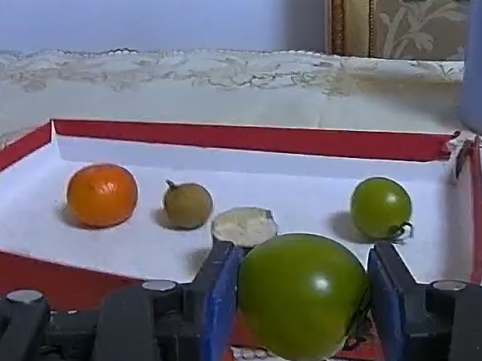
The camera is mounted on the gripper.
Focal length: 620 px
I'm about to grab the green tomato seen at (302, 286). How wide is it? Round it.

3 centimeters

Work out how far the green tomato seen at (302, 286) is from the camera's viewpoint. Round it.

13 centimeters

